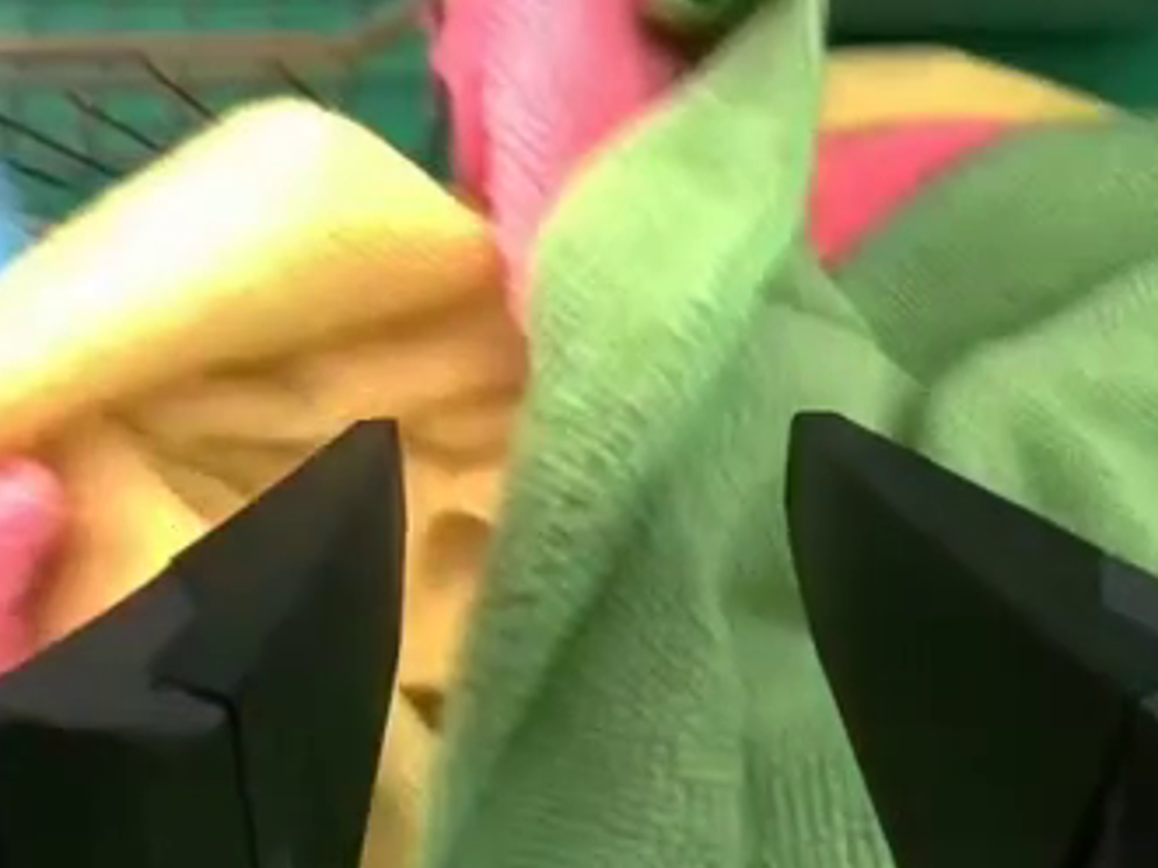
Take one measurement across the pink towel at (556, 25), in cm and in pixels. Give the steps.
Physical size: about 3.3 cm
Opposite edges: (436, 42), (634, 14)
Size in pixels = sqrt((634 - 436)^2 + (42 - 14)^2) = 200 px
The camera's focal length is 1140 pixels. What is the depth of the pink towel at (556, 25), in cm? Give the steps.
Distance = focal length * physical size / size in pixels = 1140 * 3.3 / 200 = 18.8 cm
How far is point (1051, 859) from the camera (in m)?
0.065
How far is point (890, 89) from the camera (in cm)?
24.3
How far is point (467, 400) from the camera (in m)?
0.169
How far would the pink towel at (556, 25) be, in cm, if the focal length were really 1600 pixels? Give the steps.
Distance = focal length * physical size / size in pixels = 1600 * 3.3 / 200 = 26.4 cm
